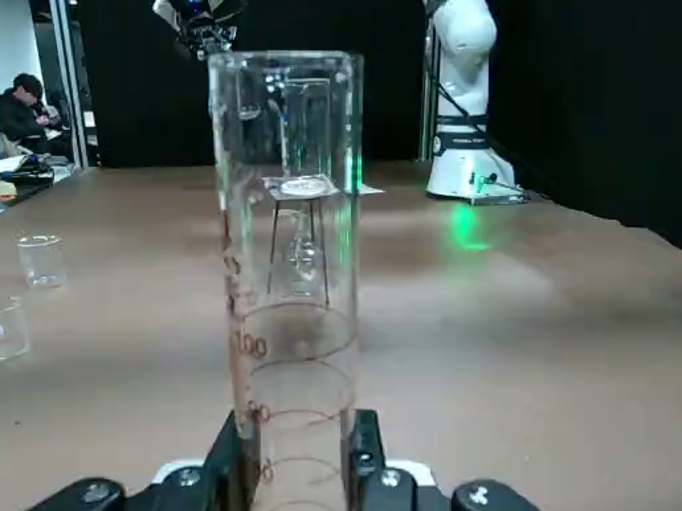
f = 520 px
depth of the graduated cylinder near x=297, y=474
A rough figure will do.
roughly 0.12 meters
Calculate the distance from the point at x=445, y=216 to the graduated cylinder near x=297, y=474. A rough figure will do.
roughly 0.92 meters
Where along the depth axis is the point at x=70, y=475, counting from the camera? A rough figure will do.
roughly 0.32 meters
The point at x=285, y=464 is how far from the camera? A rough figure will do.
roughly 0.12 meters
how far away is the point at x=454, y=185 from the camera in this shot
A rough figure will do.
roughly 1.16 meters
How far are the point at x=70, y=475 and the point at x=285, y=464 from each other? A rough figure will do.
roughly 0.27 meters
